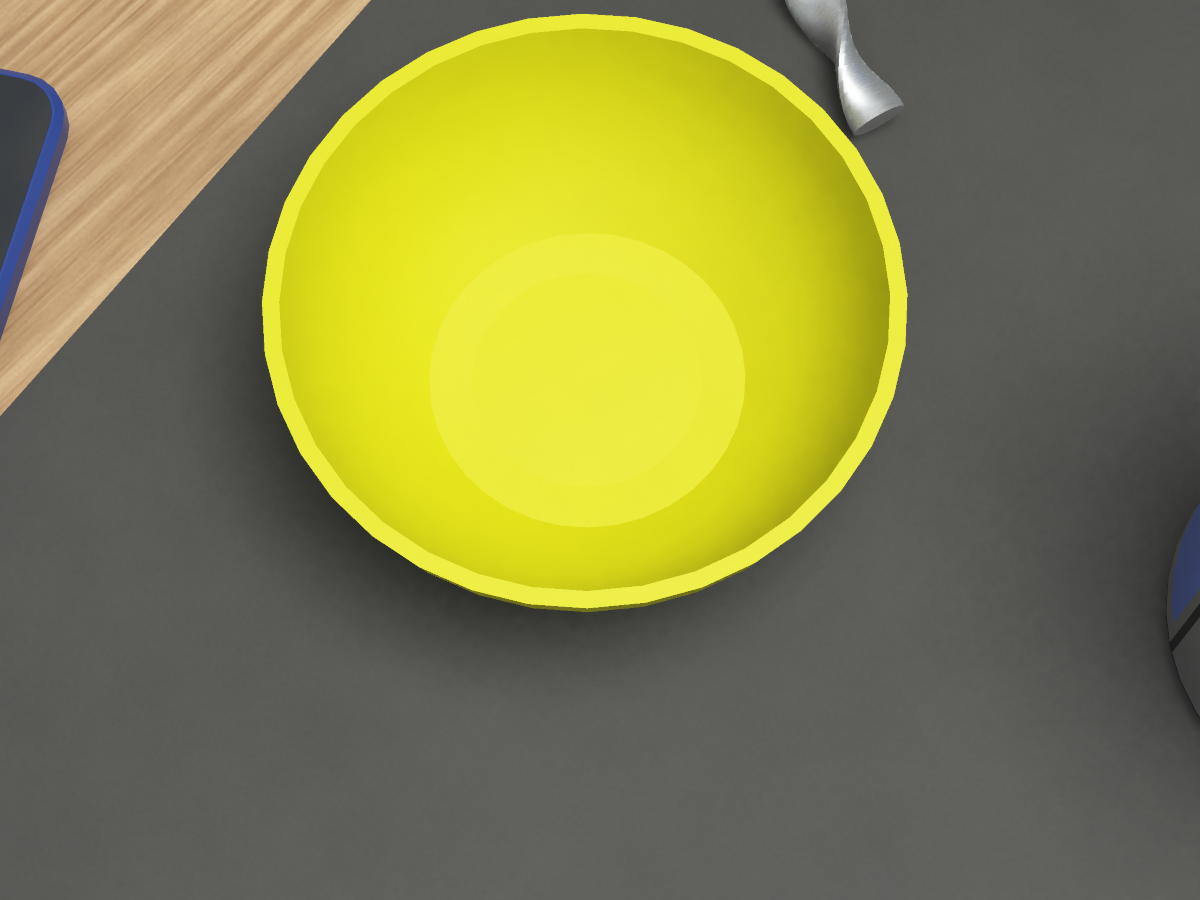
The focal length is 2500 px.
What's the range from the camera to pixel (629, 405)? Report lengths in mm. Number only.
470
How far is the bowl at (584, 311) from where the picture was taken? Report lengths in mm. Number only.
476
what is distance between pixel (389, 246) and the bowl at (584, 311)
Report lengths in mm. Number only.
39
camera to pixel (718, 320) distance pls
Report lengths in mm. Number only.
475
